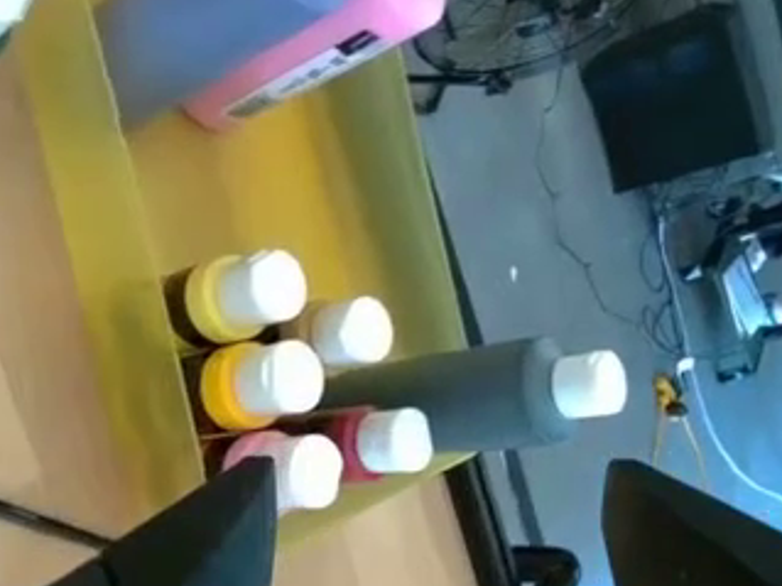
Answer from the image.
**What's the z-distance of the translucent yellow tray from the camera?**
0.386 meters.

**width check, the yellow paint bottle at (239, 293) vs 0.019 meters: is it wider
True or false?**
True.

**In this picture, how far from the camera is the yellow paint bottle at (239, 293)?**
0.291 meters.

